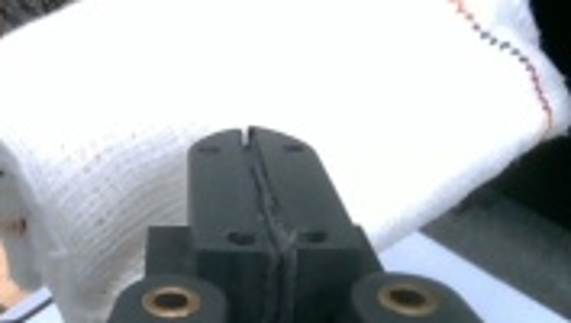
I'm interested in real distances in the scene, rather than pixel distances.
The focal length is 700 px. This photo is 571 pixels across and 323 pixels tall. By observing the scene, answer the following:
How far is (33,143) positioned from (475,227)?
1.302 metres

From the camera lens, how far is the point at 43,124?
0.088 metres

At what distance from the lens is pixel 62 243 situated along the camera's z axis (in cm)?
9.0

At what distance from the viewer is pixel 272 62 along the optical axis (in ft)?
0.374

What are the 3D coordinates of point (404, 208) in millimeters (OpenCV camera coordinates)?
(21, 8, 133)

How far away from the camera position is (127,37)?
0.332 feet

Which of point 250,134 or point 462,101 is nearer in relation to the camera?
point 250,134

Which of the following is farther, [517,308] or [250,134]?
[517,308]

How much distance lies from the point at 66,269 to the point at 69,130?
0.019 m

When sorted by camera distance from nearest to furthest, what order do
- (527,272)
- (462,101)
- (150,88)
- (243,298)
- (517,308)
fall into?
(243,298) < (150,88) < (462,101) < (517,308) < (527,272)

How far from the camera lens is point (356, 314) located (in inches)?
2.69

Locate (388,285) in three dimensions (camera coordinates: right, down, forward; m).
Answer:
(0.010, 0.012, 0.073)

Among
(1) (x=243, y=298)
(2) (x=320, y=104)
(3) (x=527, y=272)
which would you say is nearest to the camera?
(1) (x=243, y=298)

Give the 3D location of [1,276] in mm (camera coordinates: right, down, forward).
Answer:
(-175, 71, 411)

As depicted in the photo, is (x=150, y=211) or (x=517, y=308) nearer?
(x=150, y=211)

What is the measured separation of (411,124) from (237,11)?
0.042 m

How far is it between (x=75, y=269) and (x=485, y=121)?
0.308 ft

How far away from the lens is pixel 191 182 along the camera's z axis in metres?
0.089

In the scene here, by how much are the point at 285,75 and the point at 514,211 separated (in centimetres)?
133.1

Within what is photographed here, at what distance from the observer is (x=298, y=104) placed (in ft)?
0.381

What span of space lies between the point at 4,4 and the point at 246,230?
1641 mm

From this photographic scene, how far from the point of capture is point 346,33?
12.9cm

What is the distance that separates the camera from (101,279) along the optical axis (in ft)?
0.307
